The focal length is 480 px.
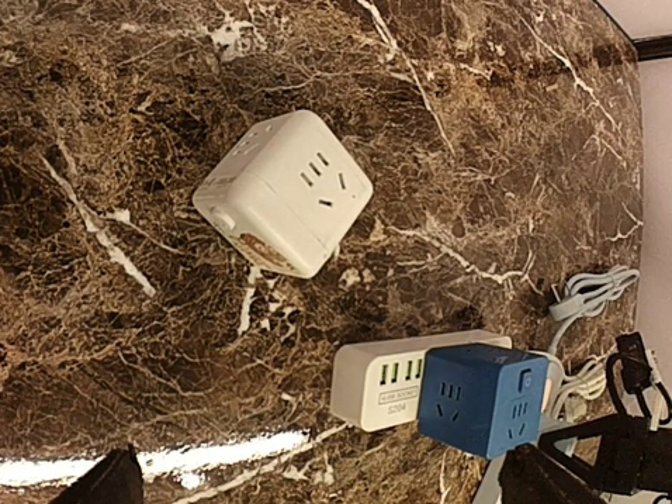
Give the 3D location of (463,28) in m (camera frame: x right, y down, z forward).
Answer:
(0.106, -0.181, 0.357)

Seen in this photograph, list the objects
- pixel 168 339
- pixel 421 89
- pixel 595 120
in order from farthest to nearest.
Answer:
pixel 595 120
pixel 421 89
pixel 168 339

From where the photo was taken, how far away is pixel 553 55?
457 millimetres

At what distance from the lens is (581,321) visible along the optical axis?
0.53 m

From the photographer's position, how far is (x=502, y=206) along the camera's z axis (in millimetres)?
401

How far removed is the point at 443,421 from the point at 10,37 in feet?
1.05

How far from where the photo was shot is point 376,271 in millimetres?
313

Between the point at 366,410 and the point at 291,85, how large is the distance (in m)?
0.20

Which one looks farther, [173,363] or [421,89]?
[421,89]

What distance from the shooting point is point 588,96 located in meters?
0.52

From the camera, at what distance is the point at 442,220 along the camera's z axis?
35.1cm

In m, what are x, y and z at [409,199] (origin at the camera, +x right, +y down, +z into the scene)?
(0.051, -0.036, 0.328)

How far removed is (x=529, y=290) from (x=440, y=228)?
0.15m

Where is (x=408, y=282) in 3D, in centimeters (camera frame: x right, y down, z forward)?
(5.0, 2.1, 33.4)

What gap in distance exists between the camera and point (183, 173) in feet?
0.76

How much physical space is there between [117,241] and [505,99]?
340 millimetres

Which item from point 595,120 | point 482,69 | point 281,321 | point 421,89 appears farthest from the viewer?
point 595,120

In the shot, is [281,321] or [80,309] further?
[281,321]

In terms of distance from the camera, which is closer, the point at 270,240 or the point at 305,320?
the point at 270,240

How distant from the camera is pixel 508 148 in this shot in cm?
40.3

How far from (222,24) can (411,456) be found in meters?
0.33

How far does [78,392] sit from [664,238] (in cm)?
84.1

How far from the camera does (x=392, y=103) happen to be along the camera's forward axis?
12.35 inches
